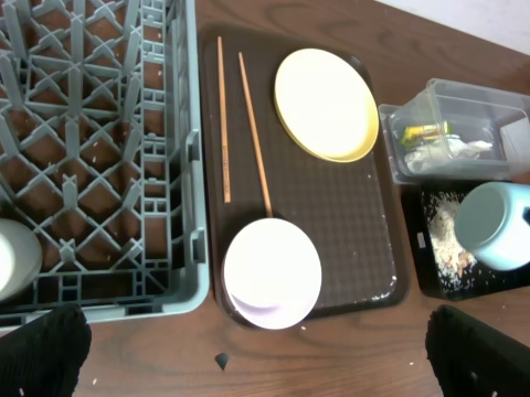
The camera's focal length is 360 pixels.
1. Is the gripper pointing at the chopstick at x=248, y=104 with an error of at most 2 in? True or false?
true
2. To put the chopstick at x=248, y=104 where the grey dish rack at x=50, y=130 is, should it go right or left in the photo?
left
